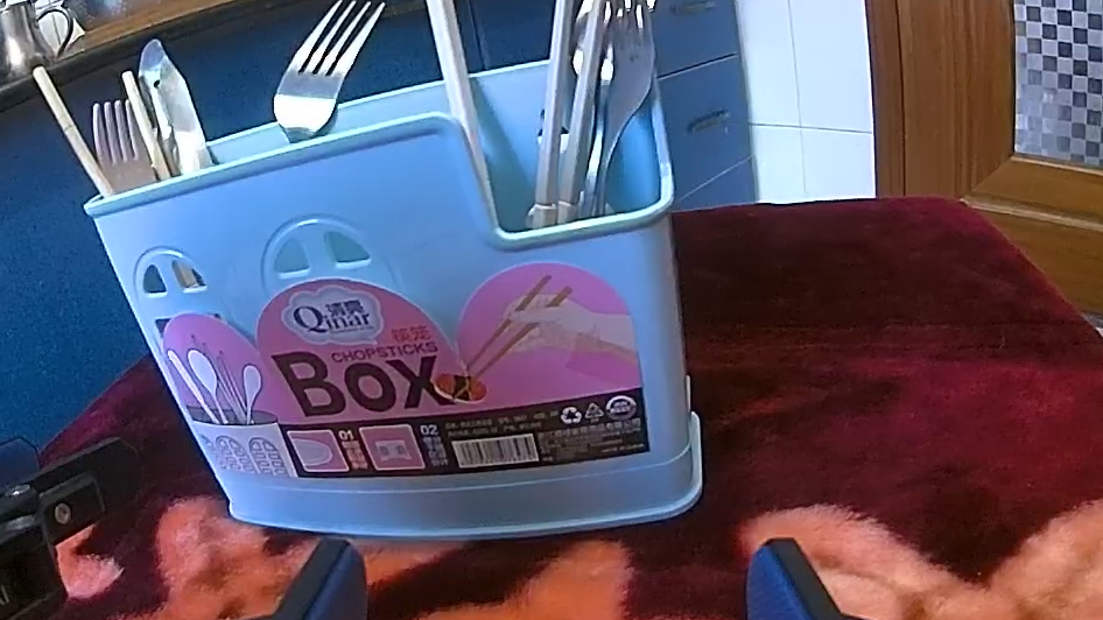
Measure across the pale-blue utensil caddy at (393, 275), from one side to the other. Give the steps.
Real size ≈ 15.7 cm
Edges: (363, 99), (438, 537)
Apparent size = √((438 - 363)² + (537 - 99)²) = 444 px
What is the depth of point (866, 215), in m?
0.427
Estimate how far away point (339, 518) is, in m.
0.250
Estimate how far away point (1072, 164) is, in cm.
109.9
